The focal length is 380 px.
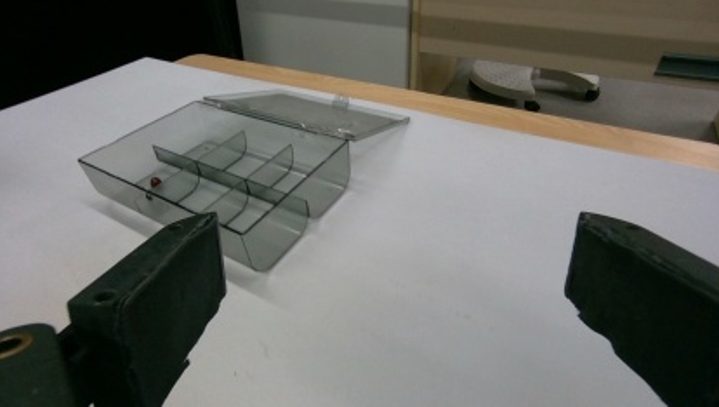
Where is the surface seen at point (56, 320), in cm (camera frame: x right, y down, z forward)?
(-18.8, 7.3, 23.4)

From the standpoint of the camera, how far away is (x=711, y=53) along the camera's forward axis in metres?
1.13

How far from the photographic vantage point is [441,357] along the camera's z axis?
0.20 m

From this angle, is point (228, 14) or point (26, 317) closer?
point (26, 317)

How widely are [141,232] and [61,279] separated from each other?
0.06 meters

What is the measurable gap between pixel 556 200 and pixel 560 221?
2.6 cm

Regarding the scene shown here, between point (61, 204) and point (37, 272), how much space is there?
0.272ft

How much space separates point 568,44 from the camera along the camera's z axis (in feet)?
4.11

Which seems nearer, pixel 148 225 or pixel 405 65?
pixel 148 225

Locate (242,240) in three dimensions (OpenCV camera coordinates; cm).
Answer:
(-7.0, 2.2, 22.4)

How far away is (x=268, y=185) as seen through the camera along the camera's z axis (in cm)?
32.4

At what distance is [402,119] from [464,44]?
3.764 ft

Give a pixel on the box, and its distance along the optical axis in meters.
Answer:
(219, 180), 0.323 meters

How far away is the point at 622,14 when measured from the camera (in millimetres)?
1141

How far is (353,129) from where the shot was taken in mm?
382

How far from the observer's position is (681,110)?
1.70 m

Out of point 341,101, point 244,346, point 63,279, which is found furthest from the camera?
point 341,101

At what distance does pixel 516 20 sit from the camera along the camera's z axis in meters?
1.26
